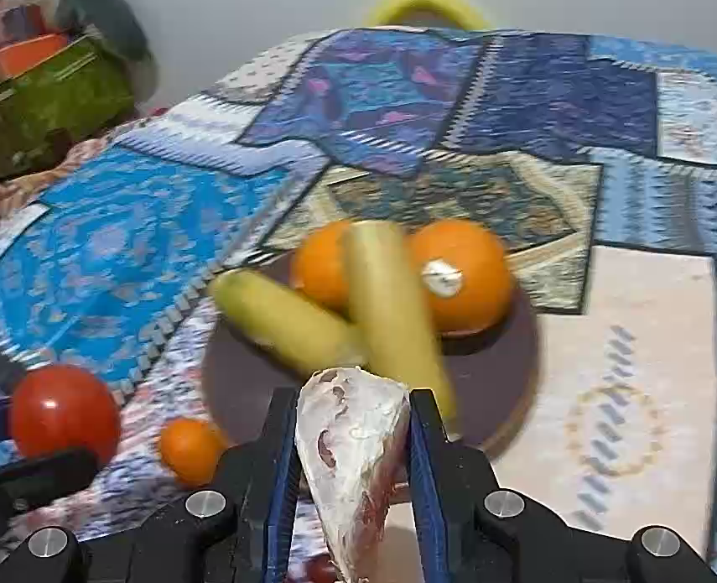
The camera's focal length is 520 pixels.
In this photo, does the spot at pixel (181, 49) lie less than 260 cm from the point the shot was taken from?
yes
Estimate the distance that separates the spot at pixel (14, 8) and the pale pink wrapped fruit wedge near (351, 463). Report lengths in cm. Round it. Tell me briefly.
Best guess: 168 cm.
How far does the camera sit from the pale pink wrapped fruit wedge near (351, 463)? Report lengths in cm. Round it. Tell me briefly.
Around 10 cm.
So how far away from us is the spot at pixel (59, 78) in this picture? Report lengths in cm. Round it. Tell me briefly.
It's about 125 cm away.
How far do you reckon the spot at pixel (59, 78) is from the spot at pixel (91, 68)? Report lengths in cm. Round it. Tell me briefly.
Roughly 13 cm in a straight line.
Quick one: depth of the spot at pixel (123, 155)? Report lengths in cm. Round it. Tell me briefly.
I'd estimate 49 cm.
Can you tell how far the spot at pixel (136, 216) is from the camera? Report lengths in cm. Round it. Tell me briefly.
41 cm.
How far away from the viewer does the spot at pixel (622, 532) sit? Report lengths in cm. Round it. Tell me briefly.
I'd estimate 20 cm.
